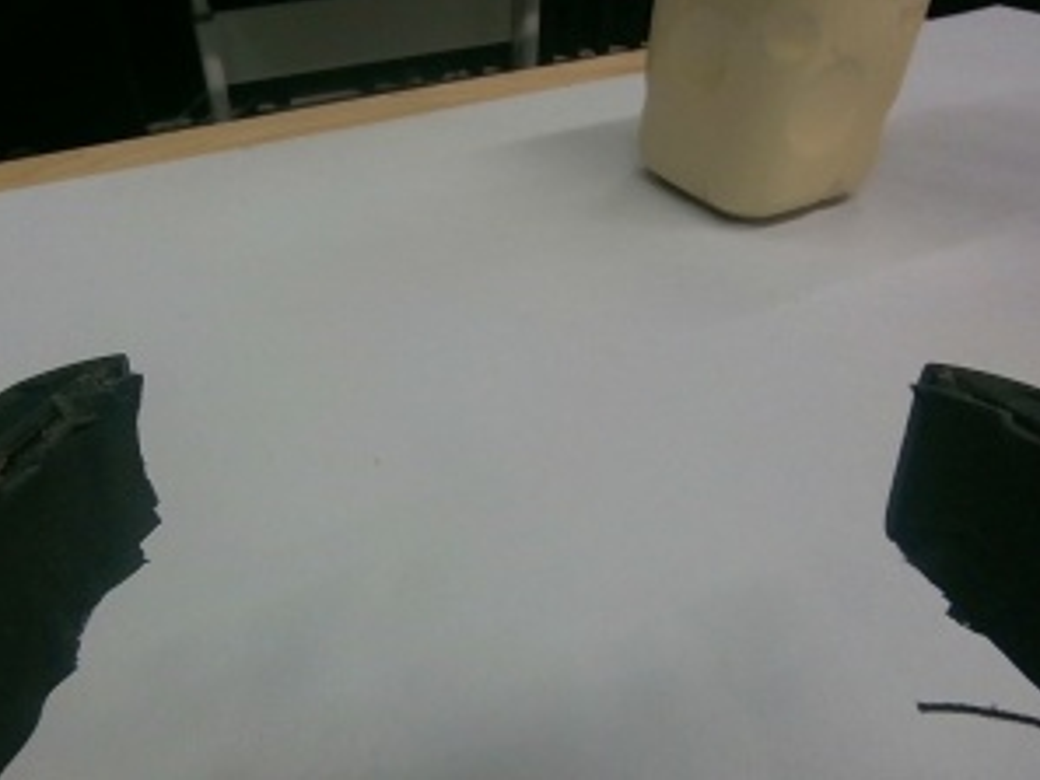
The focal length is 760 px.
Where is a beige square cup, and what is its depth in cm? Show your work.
Position in the image: (779, 75)
Edges: (646, 80), (901, 80)
Apparent size = 901 − 646 = 255 px
True size ≈ 9.9 cm
Depth = focal length × true size ÷ apparent size = 760 × 9.9 ÷ 255 = 29.5 cm
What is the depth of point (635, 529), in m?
0.196
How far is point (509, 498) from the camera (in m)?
0.205
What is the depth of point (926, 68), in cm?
48.2
